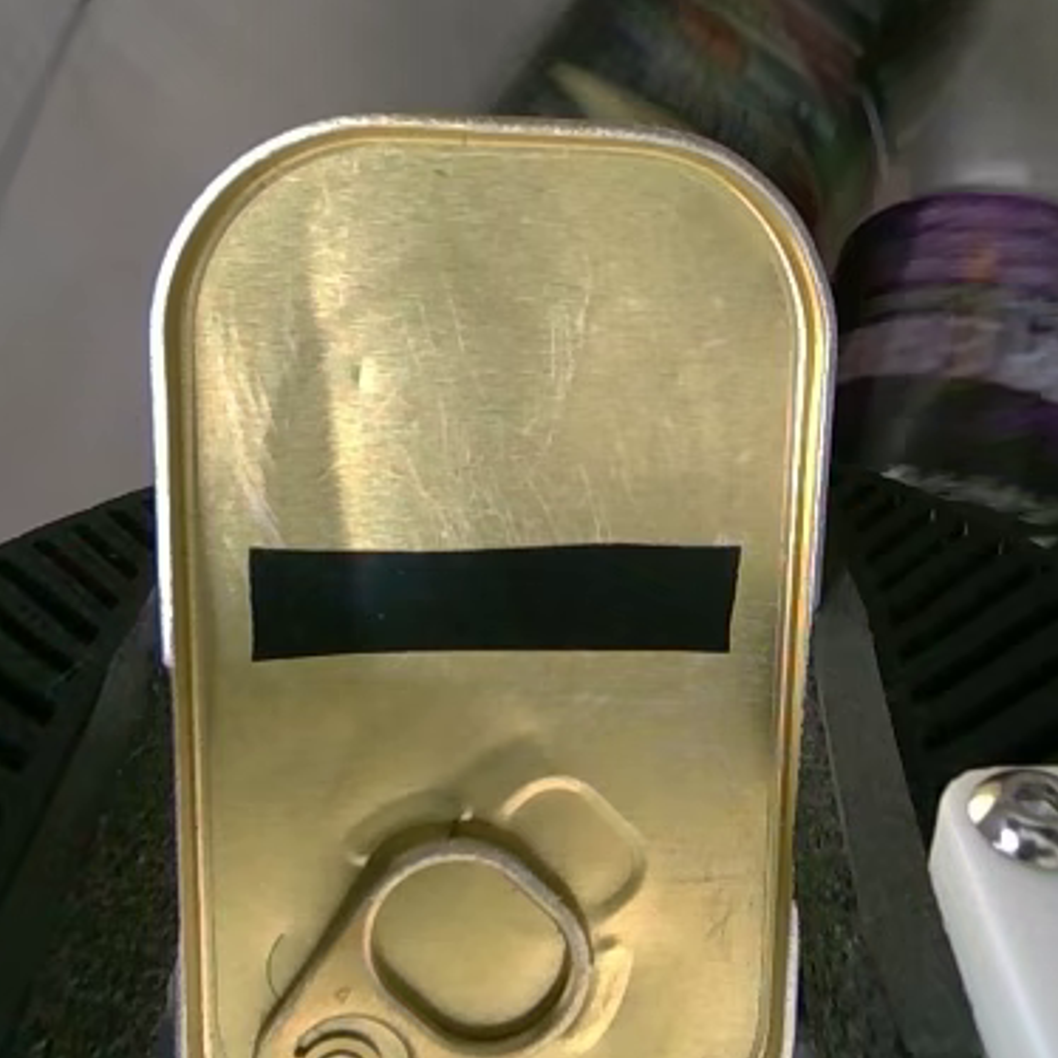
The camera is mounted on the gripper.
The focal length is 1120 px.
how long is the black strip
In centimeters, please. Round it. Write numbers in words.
Four centimetres.

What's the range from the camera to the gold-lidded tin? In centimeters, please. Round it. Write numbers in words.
Nine centimetres.

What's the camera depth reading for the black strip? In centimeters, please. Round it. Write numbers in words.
Nine centimetres.

